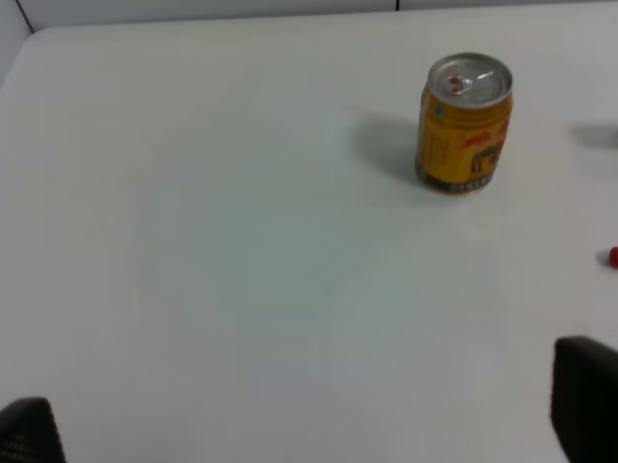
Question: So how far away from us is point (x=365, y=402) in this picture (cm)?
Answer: ~37.9 centimetres

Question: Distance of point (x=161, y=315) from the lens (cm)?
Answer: ~42.7 centimetres

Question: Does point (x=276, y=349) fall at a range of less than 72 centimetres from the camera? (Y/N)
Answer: Y

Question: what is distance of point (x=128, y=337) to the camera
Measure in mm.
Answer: ~416 millimetres

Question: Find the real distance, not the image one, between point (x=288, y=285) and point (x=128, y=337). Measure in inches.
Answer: ~4.6 inches

